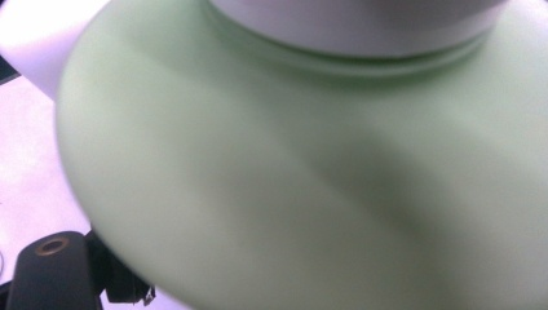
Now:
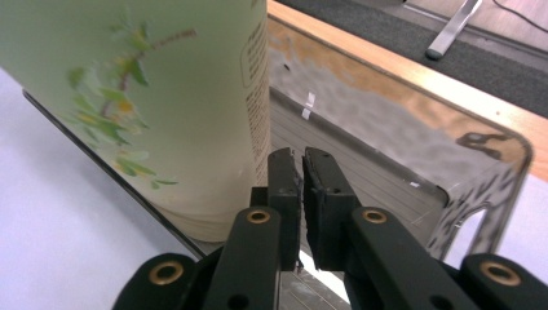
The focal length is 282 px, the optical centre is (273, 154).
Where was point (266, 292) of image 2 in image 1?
on the gripper
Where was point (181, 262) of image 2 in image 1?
on the gripper
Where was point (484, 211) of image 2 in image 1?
out of view
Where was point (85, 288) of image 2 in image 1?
out of view
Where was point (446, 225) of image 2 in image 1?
out of view
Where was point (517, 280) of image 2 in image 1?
on the gripper
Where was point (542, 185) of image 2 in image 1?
out of view
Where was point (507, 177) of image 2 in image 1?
out of view
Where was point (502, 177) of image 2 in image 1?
out of view
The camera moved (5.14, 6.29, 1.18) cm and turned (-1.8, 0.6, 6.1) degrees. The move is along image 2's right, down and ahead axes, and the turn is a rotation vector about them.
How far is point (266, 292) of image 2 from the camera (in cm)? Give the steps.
Same point in image 1: it moves with the camera, so can't triangulate
Depth by eye ≈ 5.0 cm
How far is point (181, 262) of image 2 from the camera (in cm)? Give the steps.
Same point in image 1: it moves with the camera, so can't triangulate
Depth by eye ≈ 6.0 cm
